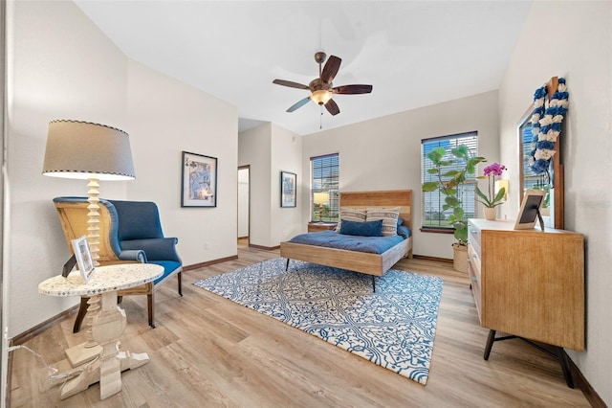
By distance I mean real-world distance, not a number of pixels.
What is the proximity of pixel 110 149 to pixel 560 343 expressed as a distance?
2930 mm

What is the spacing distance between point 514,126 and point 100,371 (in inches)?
166

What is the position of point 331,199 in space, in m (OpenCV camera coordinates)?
(0.63, -0.11, 5.51)

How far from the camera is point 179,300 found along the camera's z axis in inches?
96.1

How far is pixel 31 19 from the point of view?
1.80 meters

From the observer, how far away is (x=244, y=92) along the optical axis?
3.64 meters

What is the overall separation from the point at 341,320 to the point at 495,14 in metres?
3.22

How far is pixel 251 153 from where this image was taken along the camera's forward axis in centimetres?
543

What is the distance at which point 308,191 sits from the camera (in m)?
5.91

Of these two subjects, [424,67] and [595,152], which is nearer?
[595,152]

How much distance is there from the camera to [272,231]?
5.07m

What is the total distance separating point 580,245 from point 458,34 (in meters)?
2.31

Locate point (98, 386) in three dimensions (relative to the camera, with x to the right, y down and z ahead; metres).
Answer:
(-1.25, 1.09, 1.33)

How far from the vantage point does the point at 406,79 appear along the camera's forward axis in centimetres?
323

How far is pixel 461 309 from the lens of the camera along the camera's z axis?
2221 millimetres

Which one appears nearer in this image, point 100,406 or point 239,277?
point 100,406

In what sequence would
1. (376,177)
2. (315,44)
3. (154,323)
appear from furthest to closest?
(376,177) → (315,44) → (154,323)

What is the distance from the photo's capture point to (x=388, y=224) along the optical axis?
3.74 m

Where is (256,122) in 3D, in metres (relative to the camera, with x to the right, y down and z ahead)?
(-1.11, -1.83, 4.98)

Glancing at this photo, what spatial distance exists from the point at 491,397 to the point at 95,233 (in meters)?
2.65

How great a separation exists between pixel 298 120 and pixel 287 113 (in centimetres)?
43

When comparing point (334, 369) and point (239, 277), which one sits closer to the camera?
point (334, 369)

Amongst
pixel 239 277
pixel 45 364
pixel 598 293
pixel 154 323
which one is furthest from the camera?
pixel 239 277
